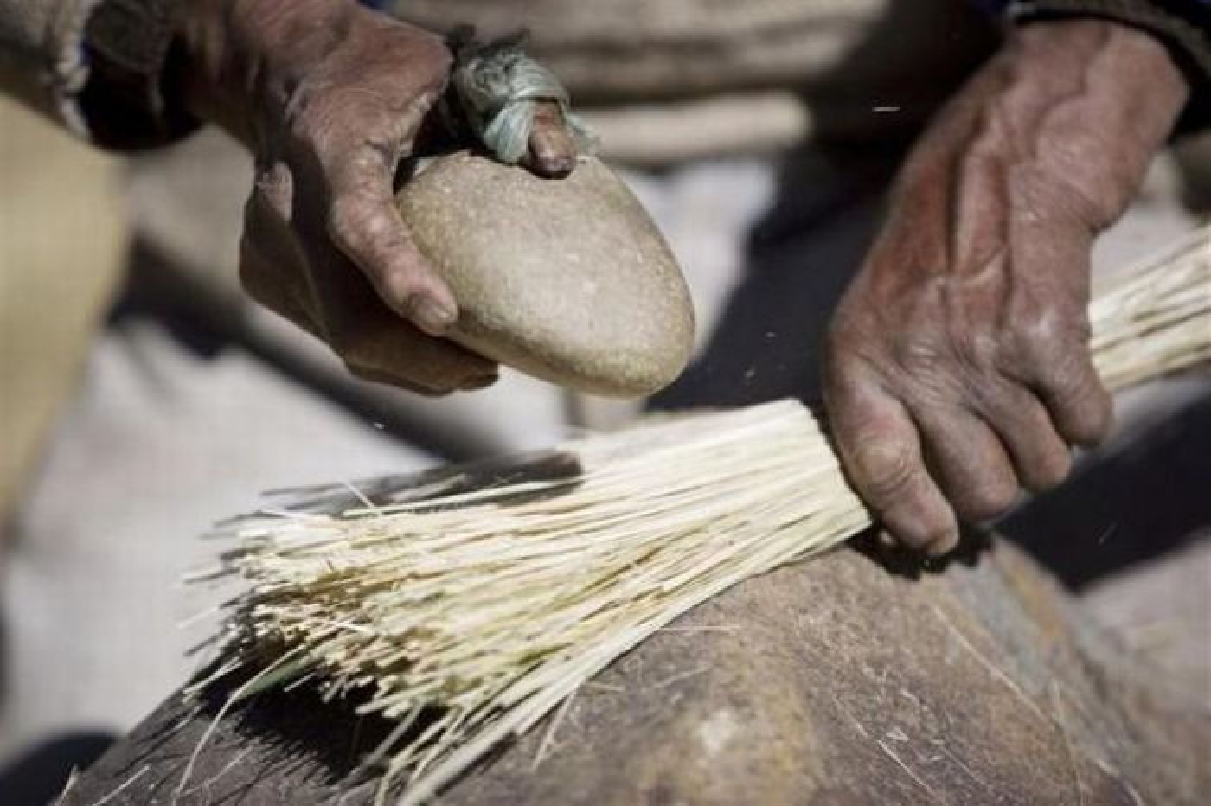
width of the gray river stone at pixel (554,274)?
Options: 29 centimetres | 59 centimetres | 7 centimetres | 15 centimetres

7 centimetres

